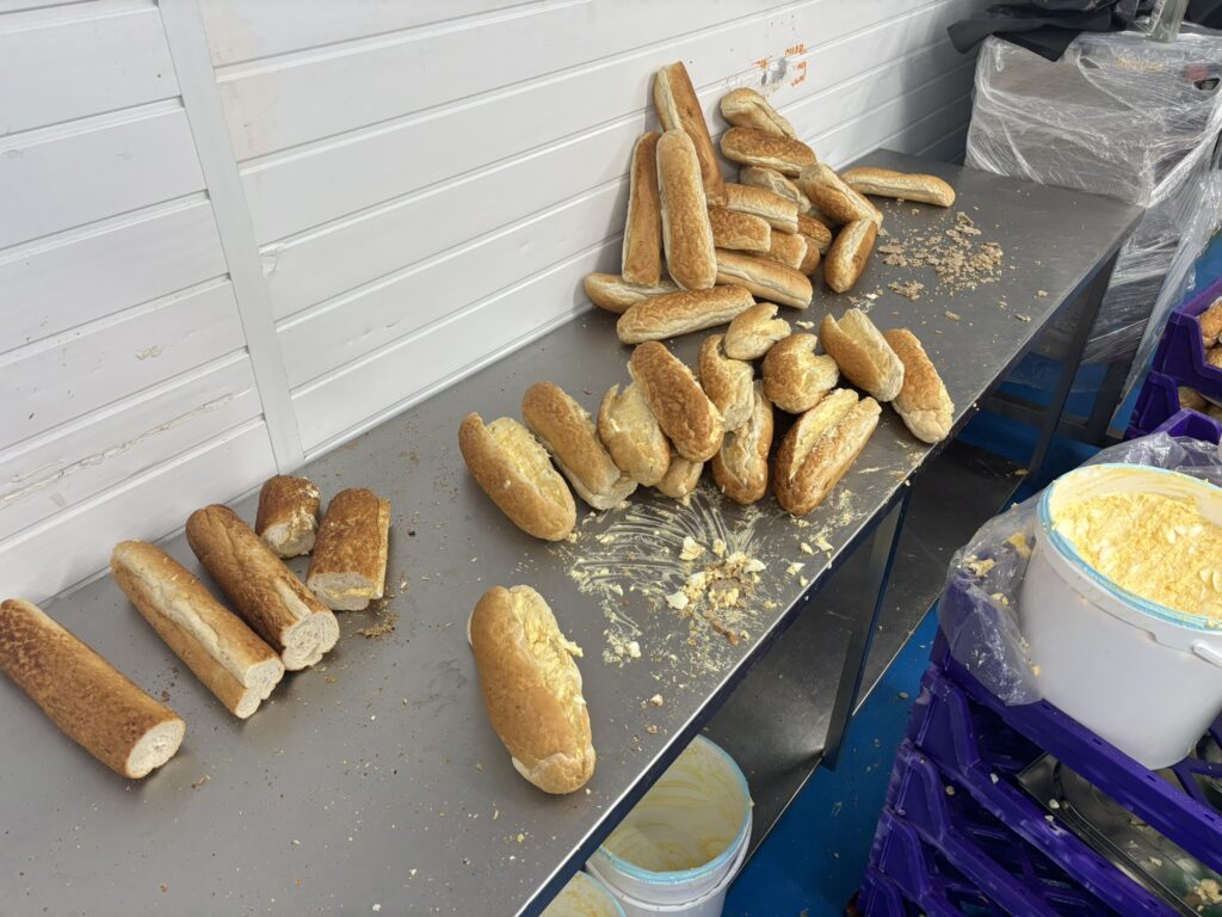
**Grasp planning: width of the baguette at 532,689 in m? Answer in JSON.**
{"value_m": 0.09}

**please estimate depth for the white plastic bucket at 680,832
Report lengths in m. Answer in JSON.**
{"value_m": 1.48}

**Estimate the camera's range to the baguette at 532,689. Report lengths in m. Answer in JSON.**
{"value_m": 0.98}

